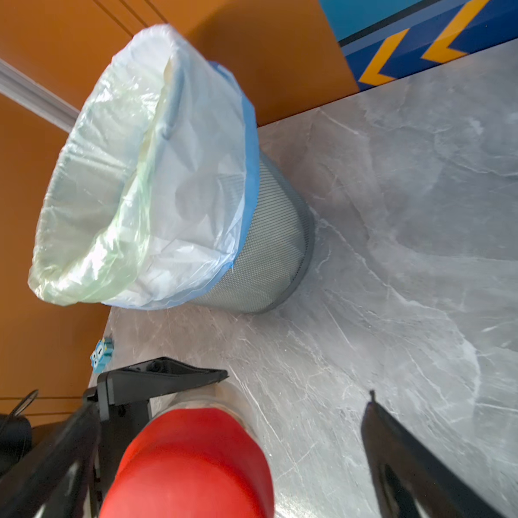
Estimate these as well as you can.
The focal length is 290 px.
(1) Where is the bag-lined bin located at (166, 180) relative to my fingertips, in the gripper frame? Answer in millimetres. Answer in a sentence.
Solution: Go 48 millimeters to the left, 38 millimeters up and 147 millimeters forward.
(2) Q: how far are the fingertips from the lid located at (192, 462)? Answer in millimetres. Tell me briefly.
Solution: Approximately 27 millimeters.
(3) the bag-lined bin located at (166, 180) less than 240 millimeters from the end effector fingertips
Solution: yes
